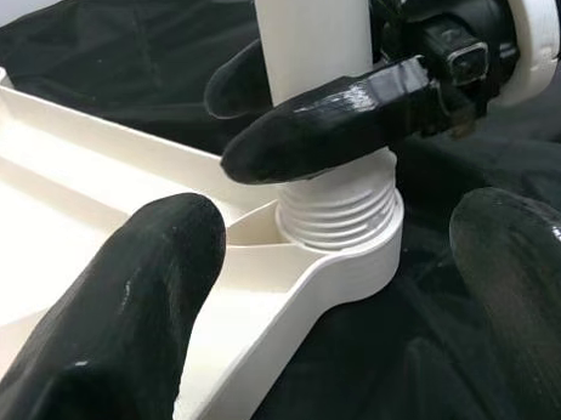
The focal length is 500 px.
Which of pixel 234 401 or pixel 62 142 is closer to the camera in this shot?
pixel 234 401

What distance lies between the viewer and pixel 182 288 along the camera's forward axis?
0.254 ft

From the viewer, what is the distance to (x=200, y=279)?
0.088 m

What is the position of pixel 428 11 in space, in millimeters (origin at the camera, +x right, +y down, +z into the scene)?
(43, -58, 141)

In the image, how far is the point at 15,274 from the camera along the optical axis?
22.9cm

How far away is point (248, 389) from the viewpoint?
0.160m

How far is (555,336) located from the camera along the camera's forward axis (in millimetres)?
65

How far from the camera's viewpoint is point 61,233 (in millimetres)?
243

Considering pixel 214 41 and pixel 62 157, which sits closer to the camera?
pixel 62 157

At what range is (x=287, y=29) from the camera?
0.457 feet

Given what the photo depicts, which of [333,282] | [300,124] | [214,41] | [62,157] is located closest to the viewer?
[300,124]

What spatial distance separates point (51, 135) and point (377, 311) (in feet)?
0.767

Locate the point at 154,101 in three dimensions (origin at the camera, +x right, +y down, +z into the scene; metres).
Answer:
(-0.087, -0.075, 0.340)

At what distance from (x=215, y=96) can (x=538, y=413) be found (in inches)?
6.57

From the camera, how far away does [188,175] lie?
241 mm

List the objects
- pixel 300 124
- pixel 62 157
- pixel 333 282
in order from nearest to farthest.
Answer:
pixel 300 124
pixel 333 282
pixel 62 157

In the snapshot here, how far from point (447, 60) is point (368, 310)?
0.308 ft

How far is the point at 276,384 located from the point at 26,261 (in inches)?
5.44

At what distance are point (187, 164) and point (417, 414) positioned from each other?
5.83 inches

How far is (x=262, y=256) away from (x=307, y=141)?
2.53 inches

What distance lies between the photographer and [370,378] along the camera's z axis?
166mm

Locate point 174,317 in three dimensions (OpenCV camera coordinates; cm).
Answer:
(-1.5, 1.6, 7.3)

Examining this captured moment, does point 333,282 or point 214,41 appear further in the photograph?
point 214,41
